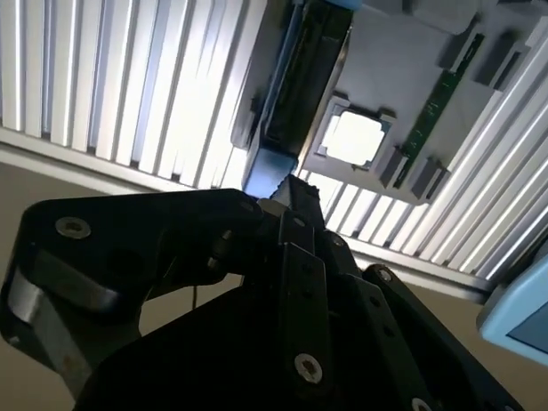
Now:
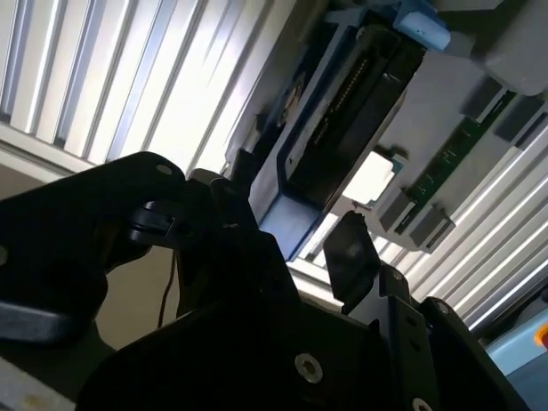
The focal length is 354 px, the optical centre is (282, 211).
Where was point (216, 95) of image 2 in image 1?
[215, 87]
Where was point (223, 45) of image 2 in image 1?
[214, 42]
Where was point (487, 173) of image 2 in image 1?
[476, 119]
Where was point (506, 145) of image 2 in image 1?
[488, 89]
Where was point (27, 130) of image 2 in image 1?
[64, 143]
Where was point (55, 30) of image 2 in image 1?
[75, 55]
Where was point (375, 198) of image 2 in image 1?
[371, 159]
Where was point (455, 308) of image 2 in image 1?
[471, 256]
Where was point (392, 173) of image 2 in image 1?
[383, 133]
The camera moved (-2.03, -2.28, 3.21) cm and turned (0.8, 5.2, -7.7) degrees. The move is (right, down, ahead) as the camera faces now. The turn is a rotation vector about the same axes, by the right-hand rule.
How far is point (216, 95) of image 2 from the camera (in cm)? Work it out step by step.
Same point in image 1: (215, 87)
Lens distortion: small
Corrected for the turn = (215, 87) rotated by (-0.8, -5.2, 7.7) degrees = (199, 80)
Parallax in x = 199 - 216 = -17 px
Pixels from centre = 199 - 282 = -83 px
Depth = (focal length * move right - pixels from centre * move ahead) / parallax = (354 * (-2.03) - (-83) * 3.21) / (-17) = (-718.62 - (-266.43)) / (-17) = -452.19 / (-17) = 26.6 cm
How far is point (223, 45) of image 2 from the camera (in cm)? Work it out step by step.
Same point in image 1: (214, 42)
Lens distortion: small
Corrected for the turn = (214, 42) rotated by (-0.8, -5.2, 7.7) degrees = (204, 35)
Parallax in x = 204 - 223 = -19 px
Pixels from centre = 204 - 282 = -78 px
Depth = (focal length * move right - pixels from centre * move ahead) / parallax = (354 * (-2.03) - (-78) * 3.21) / (-19) = (-718.62 - (-250.38)) / (-19) = -468.24 / (-19) = 24.6 cm
